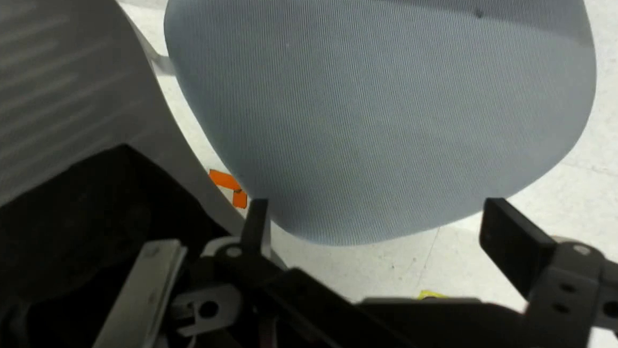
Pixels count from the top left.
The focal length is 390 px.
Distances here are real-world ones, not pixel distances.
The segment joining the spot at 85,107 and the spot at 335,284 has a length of 102 centimetres.
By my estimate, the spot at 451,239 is 113 centimetres from the camera.
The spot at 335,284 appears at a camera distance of 129 centimetres.
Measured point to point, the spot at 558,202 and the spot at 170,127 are 98 centimetres apart.
